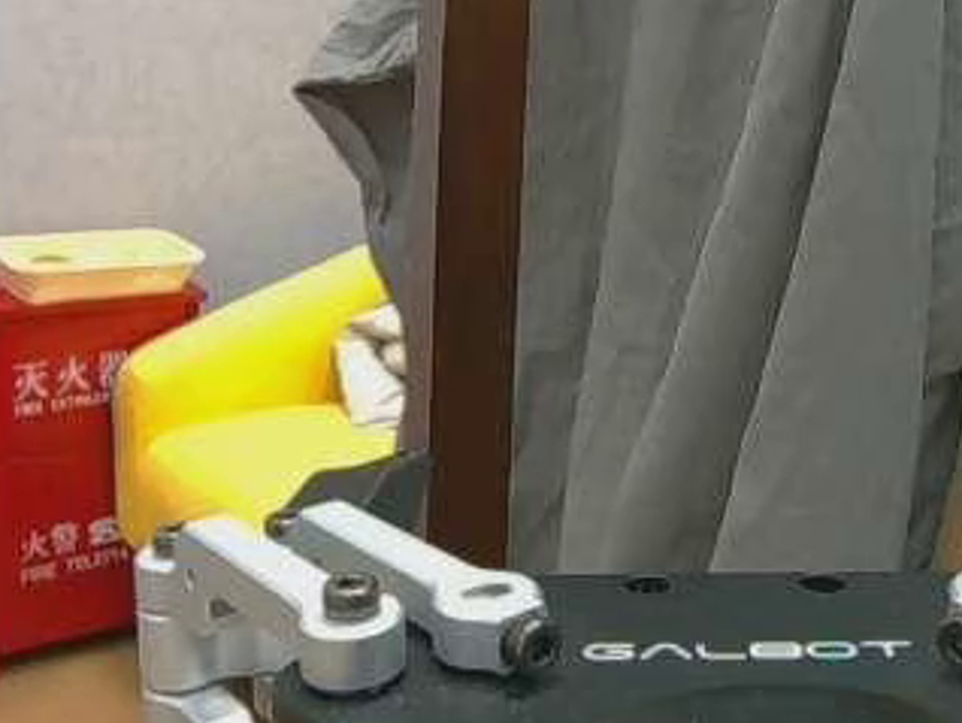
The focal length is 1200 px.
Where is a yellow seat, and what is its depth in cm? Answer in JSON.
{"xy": [228, 400], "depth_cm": 166.9}
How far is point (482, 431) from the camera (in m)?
0.433
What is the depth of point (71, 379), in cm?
166.4
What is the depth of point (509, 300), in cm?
43.0
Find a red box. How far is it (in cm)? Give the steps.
Position in the image: (31, 552)
Opposite edges: (71, 304), (71, 639)
Span in the image = 639 − 304 = 335 px
Actual span ≈ 48.9 cm
Distance = focal length × actual span / span in the image = 1200 × 48.9 / 335 = 175.2 cm
